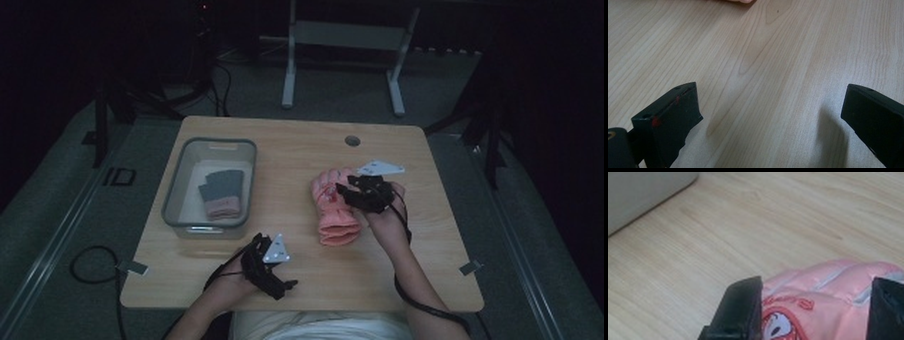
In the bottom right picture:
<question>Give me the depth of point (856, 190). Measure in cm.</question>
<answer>approx. 35.9 cm</answer>
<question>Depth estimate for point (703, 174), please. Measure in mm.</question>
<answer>approx. 382 mm</answer>
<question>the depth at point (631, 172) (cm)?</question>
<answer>approx. 29.9 cm</answer>
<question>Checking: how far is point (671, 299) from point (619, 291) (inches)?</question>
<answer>approx. 1.6 in</answer>
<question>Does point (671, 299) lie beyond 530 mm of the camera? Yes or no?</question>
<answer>no</answer>
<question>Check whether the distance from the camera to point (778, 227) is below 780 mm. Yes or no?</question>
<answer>yes</answer>
